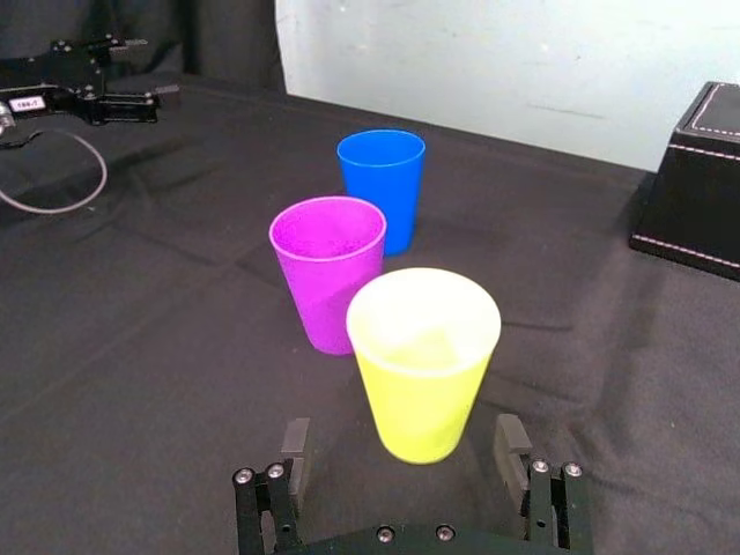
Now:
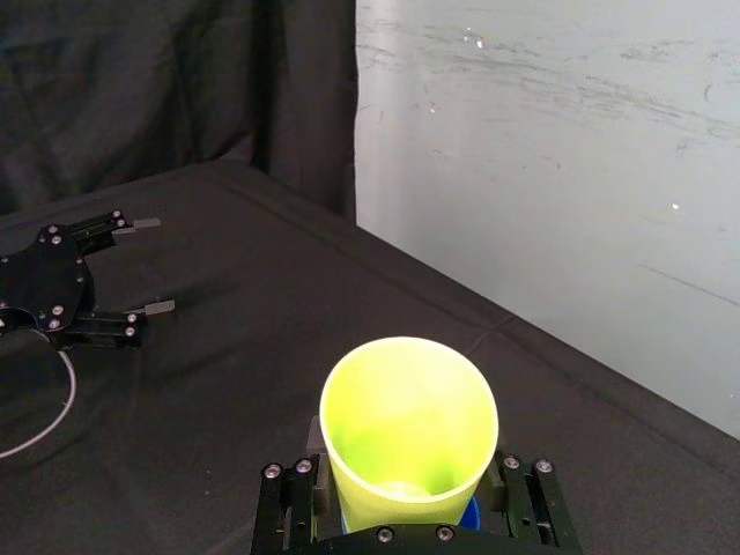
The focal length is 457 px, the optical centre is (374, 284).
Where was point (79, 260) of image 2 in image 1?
[95, 60]
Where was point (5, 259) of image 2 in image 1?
[31, 59]
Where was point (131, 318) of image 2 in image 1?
[147, 95]
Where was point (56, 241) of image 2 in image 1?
[67, 49]
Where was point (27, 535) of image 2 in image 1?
[98, 266]
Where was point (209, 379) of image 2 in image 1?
[205, 183]
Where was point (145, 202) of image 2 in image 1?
hidden
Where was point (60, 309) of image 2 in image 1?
[91, 87]
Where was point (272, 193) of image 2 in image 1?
[213, 85]
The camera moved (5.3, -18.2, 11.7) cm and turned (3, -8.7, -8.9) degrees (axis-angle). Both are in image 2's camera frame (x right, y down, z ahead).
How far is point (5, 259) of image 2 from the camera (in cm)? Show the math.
Match in image 1: (31, 59)
Lens distortion: small
Corrected for the turn = (31, 59) rotated by (-3, 8.7, 8.9) degrees = (167, 66)
Disparity in y = 66 - 259 = -193 px
Pixels from centre = 66 - 284 = -218 px
Depth = (focal length * move down - pixels from centre * move ahead) / disparity = (457 * (-18.2) - (-218) * 11.7) / (-193) = (-8317.4 - (-2550.6)) / (-193) = -5766.8 / (-193) = 29.9 cm
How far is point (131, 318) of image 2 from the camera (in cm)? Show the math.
Match in image 1: (147, 95)
Lens distortion: small
Corrected for the turn = (147, 95) rotated by (-3, 8.7, 8.9) degrees = (258, 107)
Disparity in y = 107 - 318 = -211 px
Pixels from centre = 107 - 284 = -177 px
Depth = (focal length * move down - pixels from centre * move ahead) / disparity = (457 * (-18.2) - (-177) * 11.7) / (-211) = (-8317.4 - (-2070.9)) / (-211) = -6246.5 / (-211) = 29.6 cm
